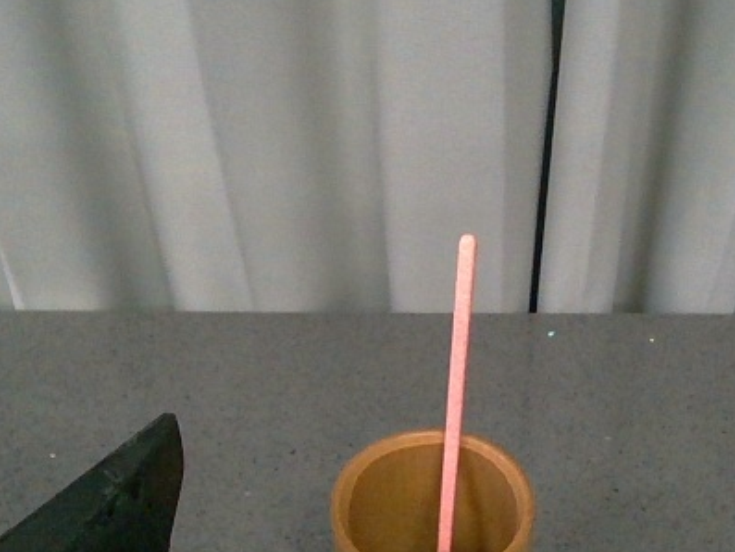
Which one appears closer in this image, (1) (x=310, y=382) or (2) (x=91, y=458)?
(2) (x=91, y=458)

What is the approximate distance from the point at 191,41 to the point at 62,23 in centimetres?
12.1

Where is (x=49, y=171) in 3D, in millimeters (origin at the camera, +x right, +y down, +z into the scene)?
(-262, -87, 623)

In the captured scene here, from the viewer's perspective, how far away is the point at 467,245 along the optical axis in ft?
1.00

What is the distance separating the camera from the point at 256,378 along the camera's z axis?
1.905 ft

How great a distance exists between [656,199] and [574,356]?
155mm

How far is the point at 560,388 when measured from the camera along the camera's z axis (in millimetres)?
551

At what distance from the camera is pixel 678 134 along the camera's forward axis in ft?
1.89

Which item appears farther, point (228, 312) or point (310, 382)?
point (228, 312)

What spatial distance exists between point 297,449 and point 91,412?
0.16 m

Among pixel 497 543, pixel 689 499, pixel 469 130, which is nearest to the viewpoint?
pixel 497 543

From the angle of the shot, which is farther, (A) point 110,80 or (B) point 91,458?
(A) point 110,80

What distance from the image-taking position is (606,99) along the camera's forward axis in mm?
533

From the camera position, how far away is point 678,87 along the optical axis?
0.56 meters

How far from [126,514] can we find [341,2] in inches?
20.15

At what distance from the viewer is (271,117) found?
1.873 ft

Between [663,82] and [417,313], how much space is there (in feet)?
0.91

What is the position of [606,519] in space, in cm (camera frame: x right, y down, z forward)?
(14.5, 14.8, 44.0)

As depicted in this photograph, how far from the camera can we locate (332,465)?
492 mm

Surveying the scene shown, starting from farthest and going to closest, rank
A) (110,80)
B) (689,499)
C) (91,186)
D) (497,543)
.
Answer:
(91,186) > (110,80) > (689,499) > (497,543)

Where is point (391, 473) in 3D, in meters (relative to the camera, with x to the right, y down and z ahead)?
(0.011, 0.085, 0.318)

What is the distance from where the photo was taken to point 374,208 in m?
0.64

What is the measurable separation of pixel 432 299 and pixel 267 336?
14.7 centimetres
